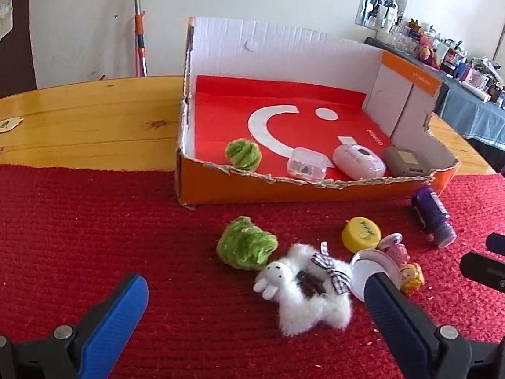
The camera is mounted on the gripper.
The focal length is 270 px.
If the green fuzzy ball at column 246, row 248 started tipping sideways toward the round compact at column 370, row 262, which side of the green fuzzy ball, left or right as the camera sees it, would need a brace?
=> right
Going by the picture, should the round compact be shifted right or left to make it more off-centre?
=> right
